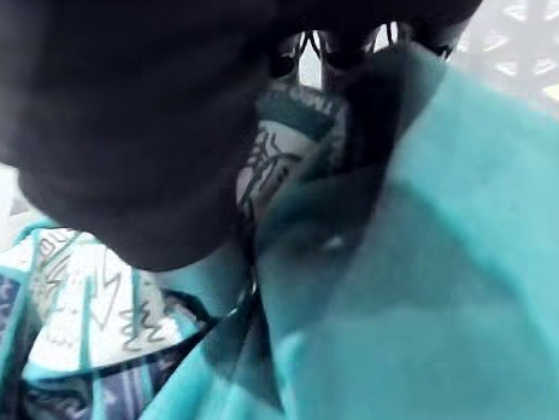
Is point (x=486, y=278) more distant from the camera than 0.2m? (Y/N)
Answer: N
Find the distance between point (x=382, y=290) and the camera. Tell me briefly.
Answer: The camera's distance to point (x=382, y=290) comes out to 0.083m.
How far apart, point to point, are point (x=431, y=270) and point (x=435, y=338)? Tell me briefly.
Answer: Point (x=435, y=338) lies at a distance from point (x=431, y=270) of about 0.014m.
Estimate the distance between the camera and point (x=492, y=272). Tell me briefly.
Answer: The picture puts point (x=492, y=272) at a depth of 0.081m.
